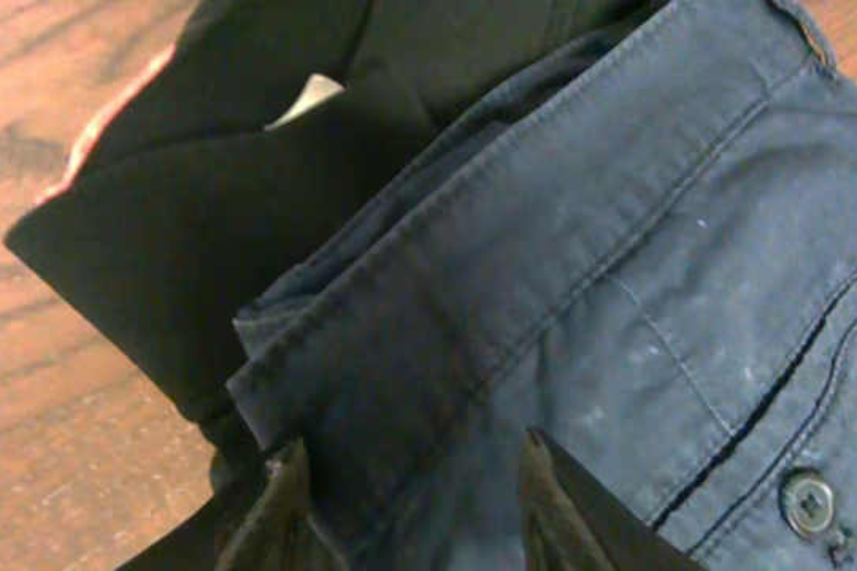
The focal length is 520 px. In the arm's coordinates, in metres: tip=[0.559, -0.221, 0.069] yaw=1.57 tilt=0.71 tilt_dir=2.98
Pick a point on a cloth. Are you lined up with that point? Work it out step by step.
Cloth: at (637, 287)
Spot straight below the gripper: (398, 463)
Error right in the picture ~ 0.063 m
Error up in the picture ~ 0.044 m
Picture right, in the arm's axes = (cos(yaw), sin(yaw)) = (cos(1.57), sin(1.57)) = (0.001, 1.000)
Picture up, in the arm's axes = (-sin(yaw), cos(yaw)) = (-1.000, 0.001)
Move = error right * picture right + error up * picture up = 0.063 * (0.001, 1.000) + 0.044 * (-1.000, 0.001) = (-0.044, 0.063) m
New position = tip + move = (0.559, -0.221) + (-0.044, 0.063) = (0.515, -0.158) m
Length of the move = sqrt((-0.044)**2 + 0.063**2) = 0.077 m
Lined up (within 0.02 m)? 0.077 >= 0.02, so no
